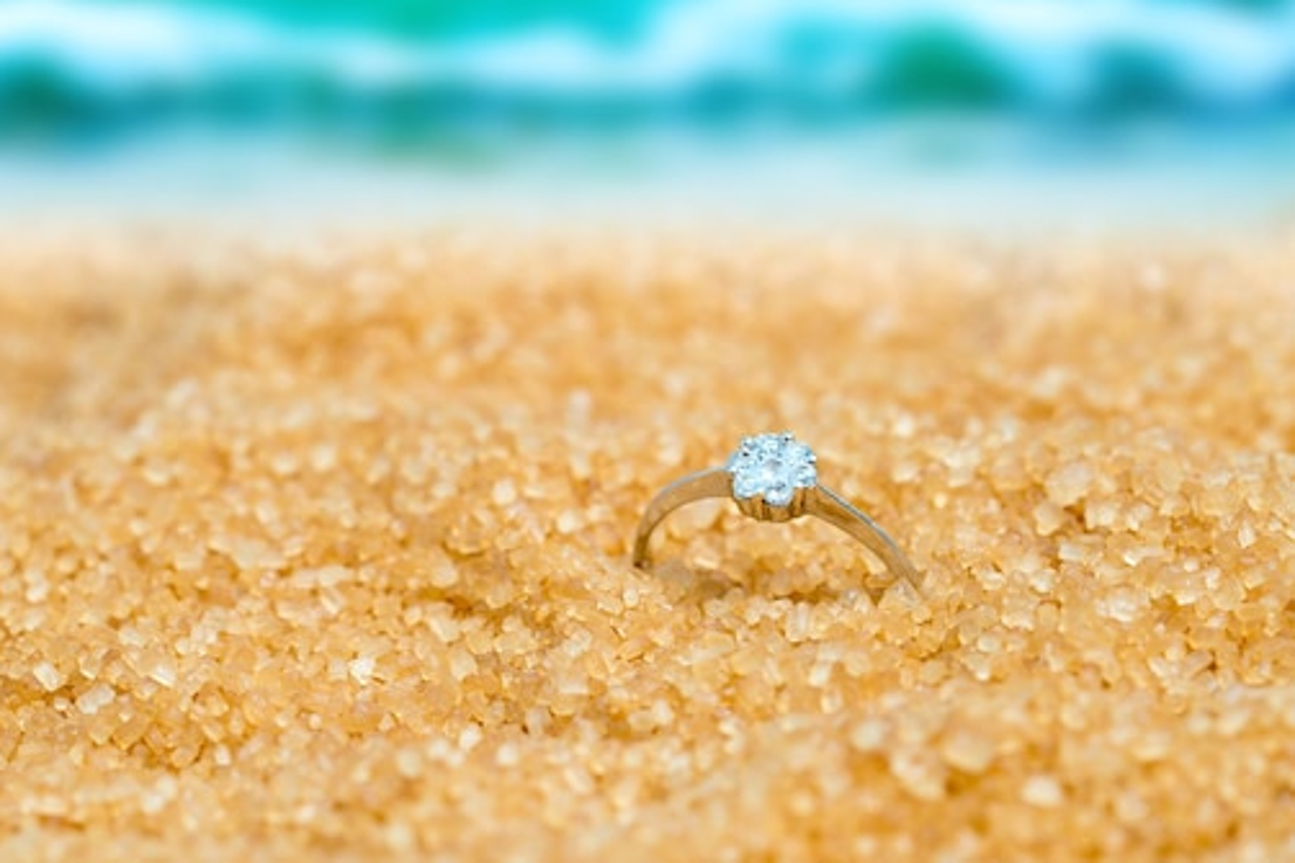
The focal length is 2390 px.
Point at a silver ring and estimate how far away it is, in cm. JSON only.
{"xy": [773, 498], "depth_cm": 16.4}
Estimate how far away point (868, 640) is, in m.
0.16
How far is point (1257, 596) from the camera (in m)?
0.16
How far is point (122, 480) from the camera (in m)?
0.19
